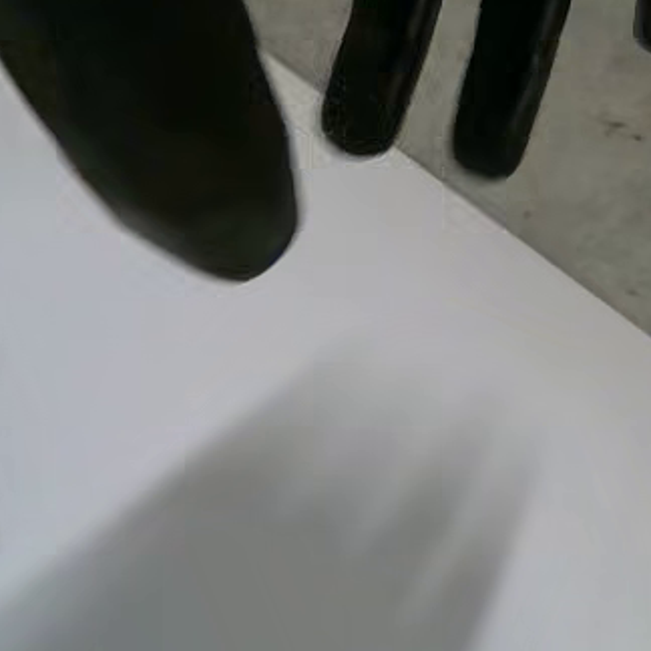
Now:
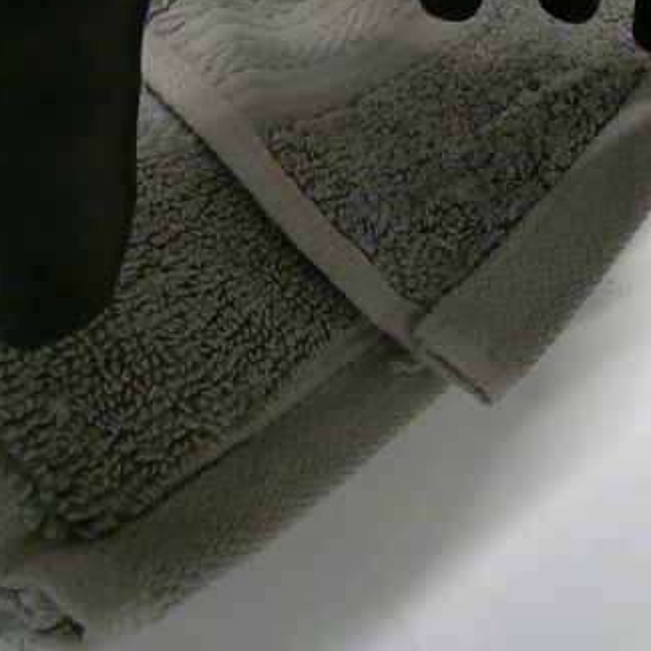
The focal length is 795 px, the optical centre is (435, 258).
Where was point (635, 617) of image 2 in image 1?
out of view
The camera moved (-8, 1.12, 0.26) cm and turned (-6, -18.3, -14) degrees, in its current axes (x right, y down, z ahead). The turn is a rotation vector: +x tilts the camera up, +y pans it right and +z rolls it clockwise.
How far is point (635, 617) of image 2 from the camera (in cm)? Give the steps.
In image 1: out of view, so can't triangulate
Depth ≈ 27.2 cm
